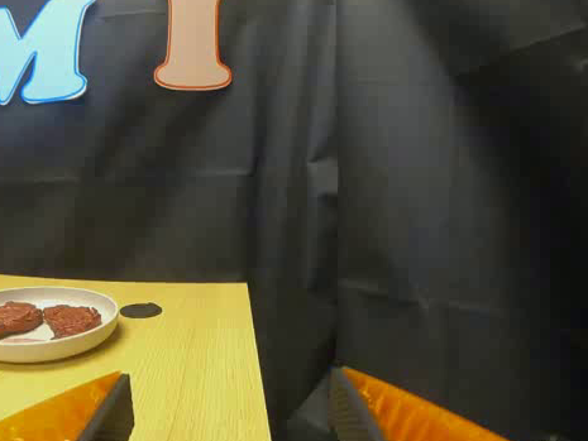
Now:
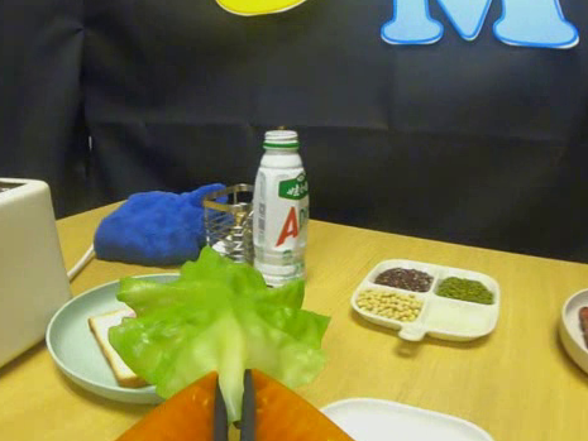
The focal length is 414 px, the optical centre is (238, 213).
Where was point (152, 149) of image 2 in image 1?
hidden
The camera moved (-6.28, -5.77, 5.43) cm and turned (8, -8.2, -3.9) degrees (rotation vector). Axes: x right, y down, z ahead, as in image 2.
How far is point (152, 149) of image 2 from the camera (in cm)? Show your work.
Same point in image 1: hidden, so can't triangulate
Depth ~ 101.5 cm
